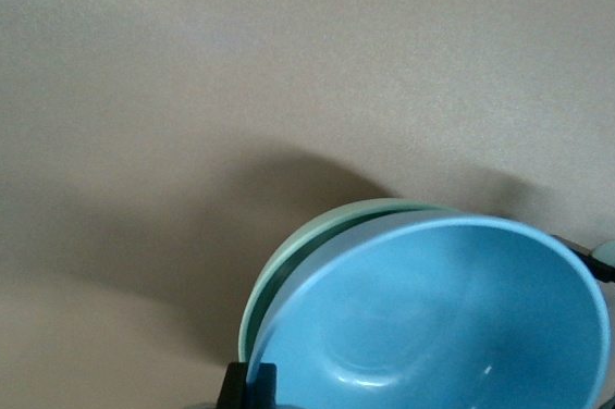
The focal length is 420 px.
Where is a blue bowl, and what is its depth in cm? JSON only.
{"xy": [446, 331], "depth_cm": 19.2}
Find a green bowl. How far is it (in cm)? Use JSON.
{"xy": [323, 227], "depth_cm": 16.2}
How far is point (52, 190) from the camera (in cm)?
20.5
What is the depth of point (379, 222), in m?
0.143
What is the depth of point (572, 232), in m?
0.235
